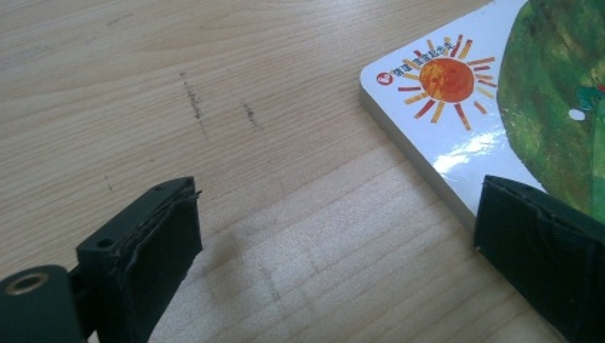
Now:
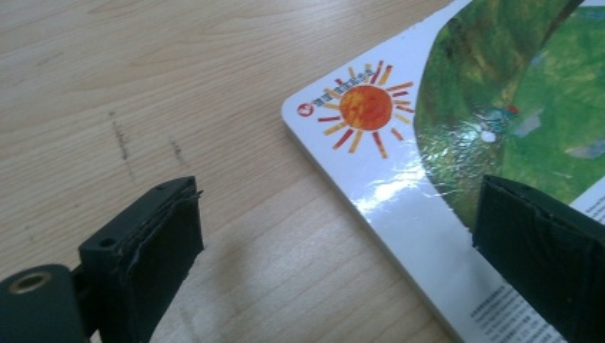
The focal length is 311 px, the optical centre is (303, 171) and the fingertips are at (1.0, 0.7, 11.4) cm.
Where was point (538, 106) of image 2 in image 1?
out of view
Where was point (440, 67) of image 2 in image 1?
[523, 44]
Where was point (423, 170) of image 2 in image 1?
[508, 144]
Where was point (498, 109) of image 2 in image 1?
[587, 88]
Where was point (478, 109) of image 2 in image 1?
[565, 87]
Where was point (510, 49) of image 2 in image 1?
[599, 28]
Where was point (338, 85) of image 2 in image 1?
[417, 56]
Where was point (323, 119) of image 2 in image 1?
[403, 88]
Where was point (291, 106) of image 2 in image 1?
[370, 74]
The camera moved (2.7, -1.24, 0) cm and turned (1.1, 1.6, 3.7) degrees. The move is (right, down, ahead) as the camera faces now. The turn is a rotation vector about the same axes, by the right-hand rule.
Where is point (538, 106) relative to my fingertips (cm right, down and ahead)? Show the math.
In image 1: out of view, so can't triangulate
Depth by eye ≈ 12.4 cm
Right of the camera = (x − centre x) × depth ÷ focal length = (538 − 303) × 12.4 ÷ 311 = 9.4 cm
Down from the camera = (y − centre y) × depth ÷ focal length = (106 − 171) × 12.4 ÷ 311 = -2.6 cm
Offset = (right, down, depth) − fingertips = (9.4, -2.6, 12.4) − (1.0, 0.7, 11.4) = (8.4, -3.3, 1.0) cm
Would the fingertips close on that exact spot? no
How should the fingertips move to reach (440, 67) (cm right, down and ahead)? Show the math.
In image 1: (523, 44)
Lens distortion: small
With the camera's turn undone = (523, 44) rotated by (-1.1, -1.6, -3.7) degrees = (500, 40)
Disparity in x = 500 − 440 = 60 px
Pixels from centre = 500 − 303 = 197 px
Depth = (focal length × move right − pixels from centre × move ahead) ÷ disparity = (311 × 2.7 − 197 × 0) ÷ 60 = (839.7 − 0) ÷ 60 = 839.7 ÷ 60 = 14.0 cm
Right of the camera = (x − centre x) × depth ÷ focal length = (440 − 303) × 14.0 ÷ 311 = 6.2 cm
Down from the camera = (y − centre y) × depth ÷ focal length = (67 − 171) × 14.0 ÷ 311 = -4.7 cm
Offset = (right, down, depth) − fingertips = (6.2, -4.7, 14.0) − (1.0, 0.7, 11.4) = (5.2, -5.4, 2.6) cm
Would the fingertips close on that exact spot? no
